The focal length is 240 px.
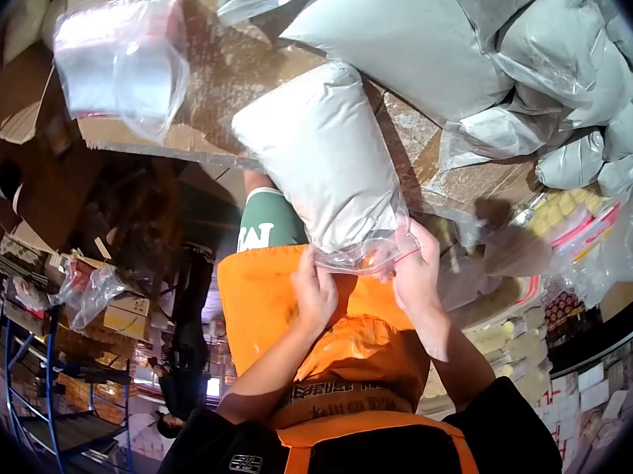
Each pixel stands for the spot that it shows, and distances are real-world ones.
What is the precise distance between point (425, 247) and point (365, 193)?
0.338 feet

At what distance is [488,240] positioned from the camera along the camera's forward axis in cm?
59.1

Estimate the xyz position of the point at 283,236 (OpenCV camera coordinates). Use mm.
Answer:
(-66, 0, 476)

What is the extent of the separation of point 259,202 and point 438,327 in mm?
413

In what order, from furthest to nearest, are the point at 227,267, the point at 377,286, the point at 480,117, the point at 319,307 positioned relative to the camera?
the point at 227,267
the point at 377,286
the point at 319,307
the point at 480,117

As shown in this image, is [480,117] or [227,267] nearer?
[480,117]

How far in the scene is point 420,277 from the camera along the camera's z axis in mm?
266

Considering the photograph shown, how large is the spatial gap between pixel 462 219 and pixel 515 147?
24.9cm

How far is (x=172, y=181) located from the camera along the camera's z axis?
1163mm

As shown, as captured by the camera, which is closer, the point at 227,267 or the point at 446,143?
the point at 446,143

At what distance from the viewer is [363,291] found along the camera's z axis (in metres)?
0.406

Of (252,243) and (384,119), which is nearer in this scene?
(384,119)

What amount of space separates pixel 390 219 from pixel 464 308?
81.5 cm

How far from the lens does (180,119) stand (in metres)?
0.258

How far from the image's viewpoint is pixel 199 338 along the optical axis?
4.922 ft

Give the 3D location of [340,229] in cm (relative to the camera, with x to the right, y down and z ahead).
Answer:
(3.1, -0.9, 30.9)

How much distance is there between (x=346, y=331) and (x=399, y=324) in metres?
0.111

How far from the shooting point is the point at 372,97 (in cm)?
25.7

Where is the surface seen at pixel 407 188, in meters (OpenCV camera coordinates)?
(0.155, -0.081, 0.386)

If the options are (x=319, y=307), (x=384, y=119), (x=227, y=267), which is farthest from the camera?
(x=227, y=267)

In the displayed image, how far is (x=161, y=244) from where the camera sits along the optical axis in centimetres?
135.9

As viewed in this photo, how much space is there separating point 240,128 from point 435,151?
0.284m

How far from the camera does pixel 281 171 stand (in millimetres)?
265
